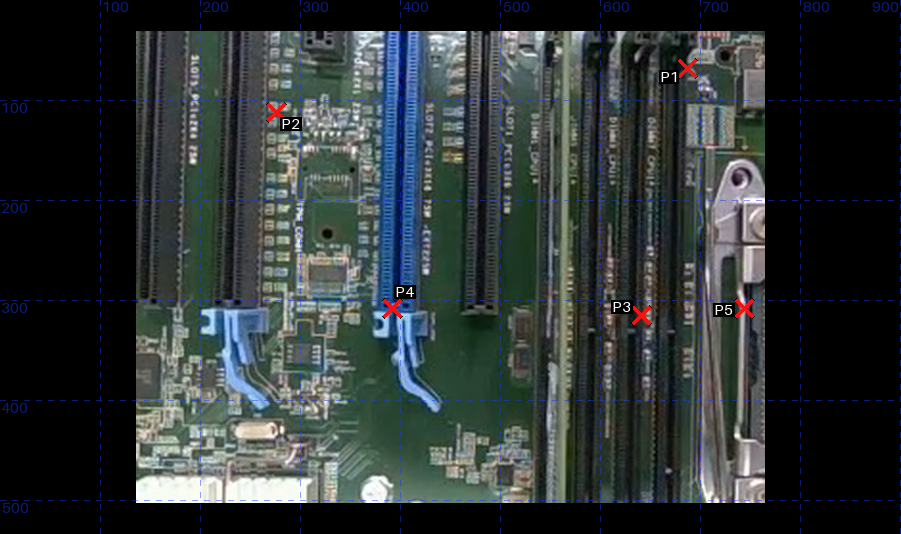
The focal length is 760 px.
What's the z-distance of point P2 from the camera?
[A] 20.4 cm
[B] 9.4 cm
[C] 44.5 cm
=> [A] 20.4 cm
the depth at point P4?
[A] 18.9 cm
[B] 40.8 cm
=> [A] 18.9 cm
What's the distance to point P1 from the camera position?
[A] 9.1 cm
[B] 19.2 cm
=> [B] 19.2 cm
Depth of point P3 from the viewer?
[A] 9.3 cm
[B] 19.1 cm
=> [B] 19.1 cm
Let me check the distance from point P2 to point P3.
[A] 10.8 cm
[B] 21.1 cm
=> [A] 10.8 cm
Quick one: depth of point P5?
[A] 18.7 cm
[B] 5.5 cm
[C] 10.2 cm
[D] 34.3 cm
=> [A] 18.7 cm
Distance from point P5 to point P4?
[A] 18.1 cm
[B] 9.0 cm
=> [B] 9.0 cm
